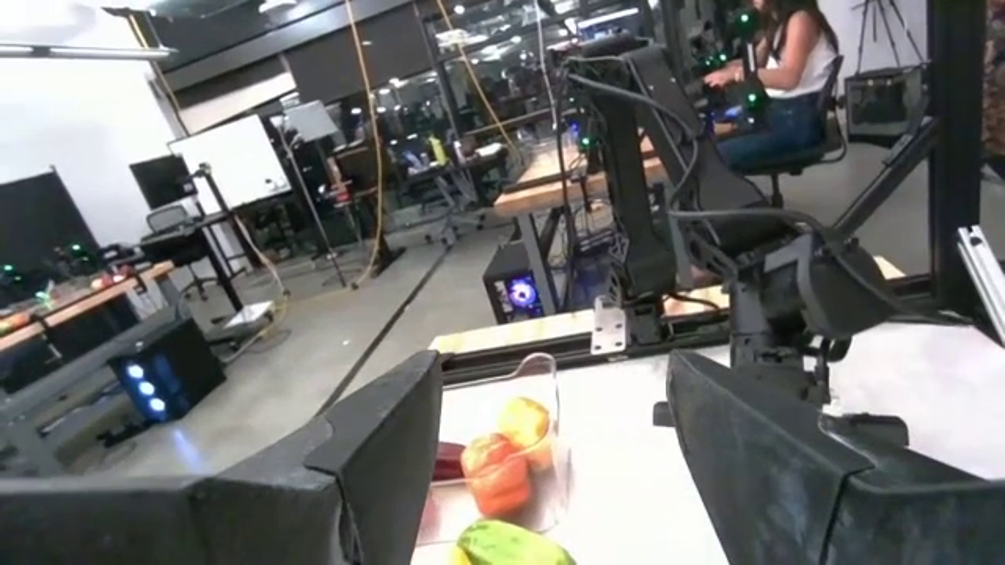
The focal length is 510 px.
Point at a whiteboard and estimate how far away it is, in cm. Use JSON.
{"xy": [231, 146], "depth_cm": 443.2}
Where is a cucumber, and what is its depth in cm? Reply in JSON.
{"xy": [497, 542], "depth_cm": 44.7}
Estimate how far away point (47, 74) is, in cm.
389.3
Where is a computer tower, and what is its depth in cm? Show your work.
Location: (168, 369)
Opposite edges: (148, 336), (191, 407)
Span in the image = √((191 - 148)² + (407 - 336)²) = 83 px
Real span ≈ 52.0 cm
Distance from the camera = focal length · real span / span in the image = 510 · 52.0 / 83 = 319.5 cm
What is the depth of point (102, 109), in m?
4.231
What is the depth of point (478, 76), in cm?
447.4
